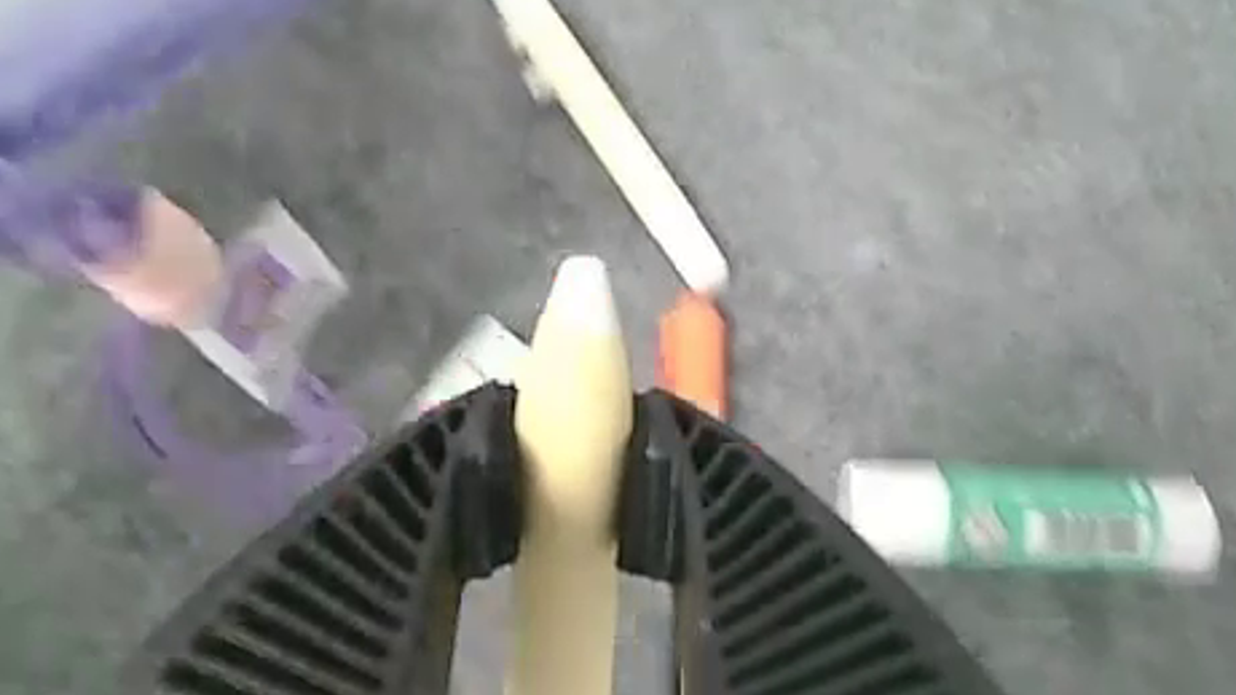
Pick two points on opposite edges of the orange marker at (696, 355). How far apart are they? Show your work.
Real span ~ 1.7 cm
Endpoints: (658, 355), (730, 355)
Span in pixels = 730 - 658 = 72 px
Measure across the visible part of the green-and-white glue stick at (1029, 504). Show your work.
Real span ~ 2.2 cm
Endpoints: (1027, 566), (1031, 467)
Span in pixels = sqrt((1031 - 1027)**2 + (566 - 467)**2) = 99 px
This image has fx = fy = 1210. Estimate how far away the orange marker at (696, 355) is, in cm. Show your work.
Depth = focal length * real span / span in pixels = 1210 * 1.7 / 72 = 28.6 cm
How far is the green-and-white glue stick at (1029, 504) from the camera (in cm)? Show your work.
Depth = focal length * real span / span in pixels = 1210 * 2.2 / 99 = 26.9 cm
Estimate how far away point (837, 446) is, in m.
0.289
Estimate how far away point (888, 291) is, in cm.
30.0
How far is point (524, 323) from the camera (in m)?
0.295
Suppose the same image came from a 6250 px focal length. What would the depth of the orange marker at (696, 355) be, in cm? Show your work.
Depth = focal length * real span / span in pixels = 6250 * 1.7 / 72 = 147.6 cm
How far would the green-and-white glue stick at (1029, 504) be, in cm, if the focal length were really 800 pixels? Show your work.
Depth = focal length * real span / span in pixels = 800 * 2.2 / 99 = 17.8 cm
